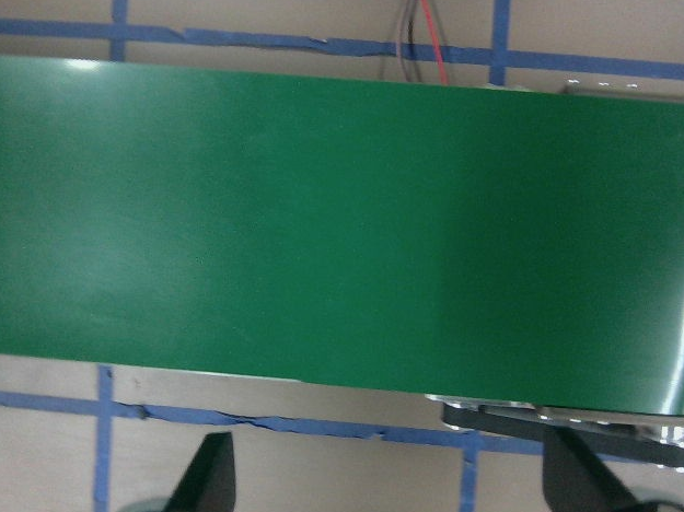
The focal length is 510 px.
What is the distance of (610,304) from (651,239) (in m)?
0.038

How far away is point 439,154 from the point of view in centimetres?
24.7

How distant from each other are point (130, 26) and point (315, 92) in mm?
153

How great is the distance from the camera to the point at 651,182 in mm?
244

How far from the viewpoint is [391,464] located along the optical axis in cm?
32.4

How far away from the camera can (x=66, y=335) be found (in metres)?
0.259

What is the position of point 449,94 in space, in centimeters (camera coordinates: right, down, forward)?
(5.2, -7.8, 24.5)

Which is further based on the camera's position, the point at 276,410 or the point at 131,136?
the point at 276,410

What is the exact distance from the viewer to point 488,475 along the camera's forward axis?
32.1 cm

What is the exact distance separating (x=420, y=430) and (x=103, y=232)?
0.220m

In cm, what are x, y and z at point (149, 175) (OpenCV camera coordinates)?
(-9.7, -4.1, 25.7)

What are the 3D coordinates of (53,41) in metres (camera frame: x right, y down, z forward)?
(-0.183, -0.136, 0.322)

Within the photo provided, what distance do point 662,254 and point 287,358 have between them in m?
0.192

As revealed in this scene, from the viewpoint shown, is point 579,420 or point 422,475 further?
point 422,475

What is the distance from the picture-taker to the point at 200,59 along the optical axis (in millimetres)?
318

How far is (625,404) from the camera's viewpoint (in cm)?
24.7

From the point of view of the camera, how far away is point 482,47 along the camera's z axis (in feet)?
1.011

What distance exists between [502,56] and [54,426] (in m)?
0.372

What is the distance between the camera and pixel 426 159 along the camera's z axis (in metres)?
0.248

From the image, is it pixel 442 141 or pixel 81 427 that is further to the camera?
pixel 81 427

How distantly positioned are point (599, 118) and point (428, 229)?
0.098m
